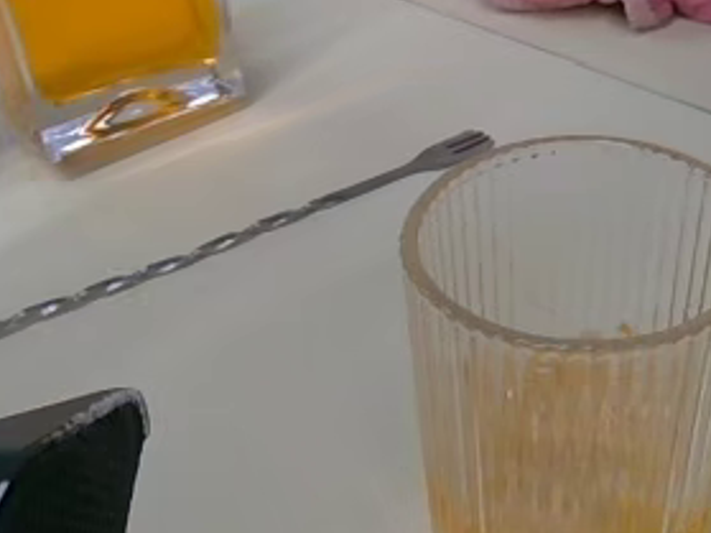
- Need depth of the spot at (691,284) from the camera.
- Looking through the camera, the spot at (691,284) is about 20.2 centimetres away.
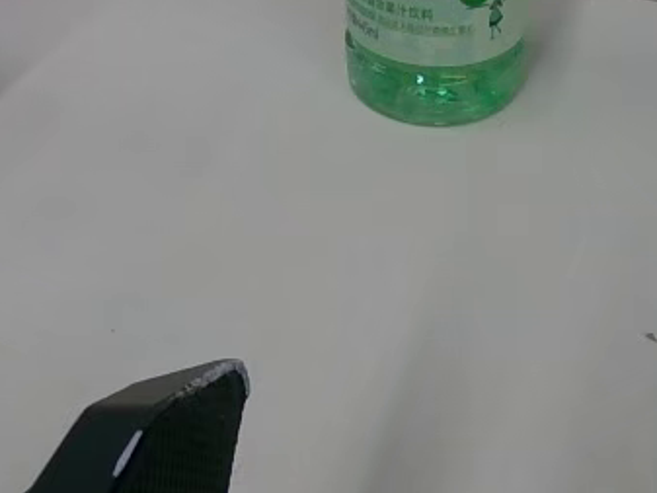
- Need depth of the spot at (77,373) from the camera.
- Looking through the camera, the spot at (77,373) is about 19.9 centimetres away.
